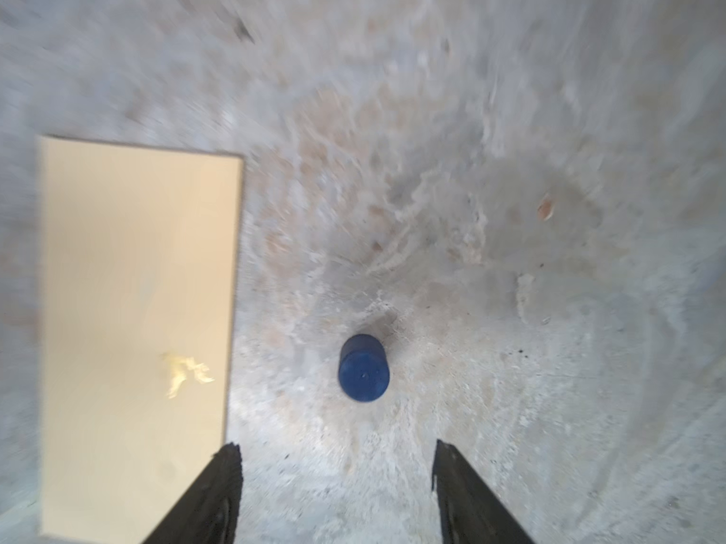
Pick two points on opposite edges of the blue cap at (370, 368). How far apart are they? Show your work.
Real size ≈ 2.4 cm
Edge pixels: (338, 365), (389, 371)
Apparent size = √((389 - 338)² + (371 - 365)²) = 51 px
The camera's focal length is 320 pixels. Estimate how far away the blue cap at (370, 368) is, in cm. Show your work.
Depth = focal length × real size / apparent size = 320 × 2.4 / 51 = 15.1 cm
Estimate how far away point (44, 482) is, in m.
0.20
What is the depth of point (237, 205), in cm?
17.0
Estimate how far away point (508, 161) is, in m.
0.16
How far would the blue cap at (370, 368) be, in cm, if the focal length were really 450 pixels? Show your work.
Depth = focal length × real size / apparent size = 450 × 2.4 / 51 = 21.2 cm
